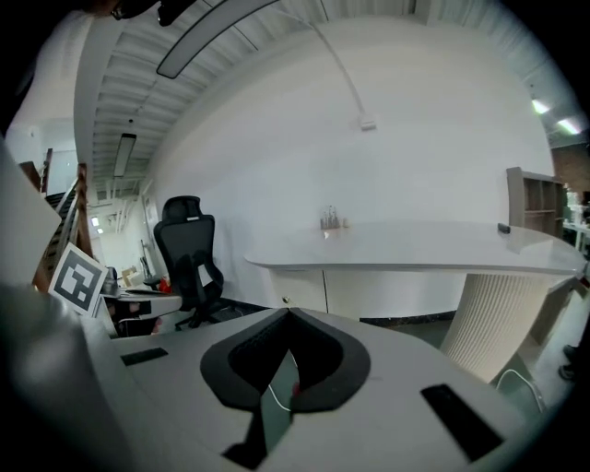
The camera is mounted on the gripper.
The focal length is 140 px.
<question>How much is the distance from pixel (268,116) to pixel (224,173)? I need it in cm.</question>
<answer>59.5 cm.</answer>
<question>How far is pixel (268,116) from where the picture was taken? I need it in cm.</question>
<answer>82.2 cm.</answer>
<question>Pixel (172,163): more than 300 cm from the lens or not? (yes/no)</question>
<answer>No.</answer>
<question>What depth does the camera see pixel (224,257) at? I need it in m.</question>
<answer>1.295 m.</answer>
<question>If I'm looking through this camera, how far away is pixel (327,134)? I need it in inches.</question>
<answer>28.0 in.</answer>
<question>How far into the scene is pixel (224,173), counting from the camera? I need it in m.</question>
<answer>1.082 m.</answer>
